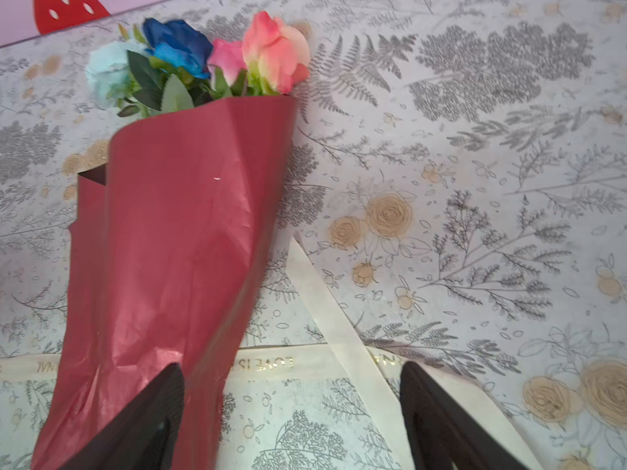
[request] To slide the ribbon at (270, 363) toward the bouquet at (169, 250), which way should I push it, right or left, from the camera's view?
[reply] left
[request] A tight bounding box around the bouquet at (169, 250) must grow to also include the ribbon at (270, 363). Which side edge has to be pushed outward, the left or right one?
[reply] right
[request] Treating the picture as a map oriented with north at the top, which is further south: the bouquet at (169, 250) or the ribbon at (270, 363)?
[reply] the ribbon
